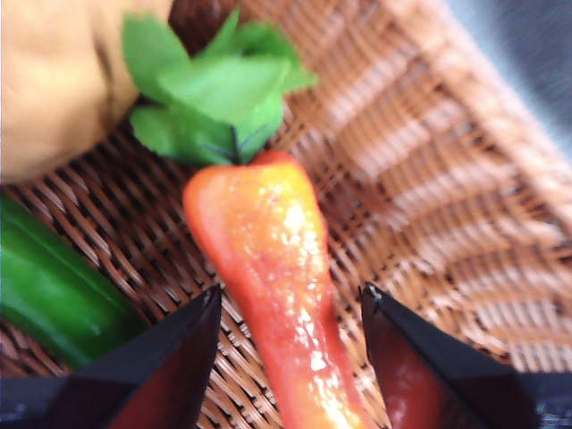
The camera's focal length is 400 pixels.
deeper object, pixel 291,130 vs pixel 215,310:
pixel 291,130
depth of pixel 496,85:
11.4 centimeters
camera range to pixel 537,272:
13.4 centimeters
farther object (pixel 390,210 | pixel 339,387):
pixel 390,210
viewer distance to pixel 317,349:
12.1 centimeters
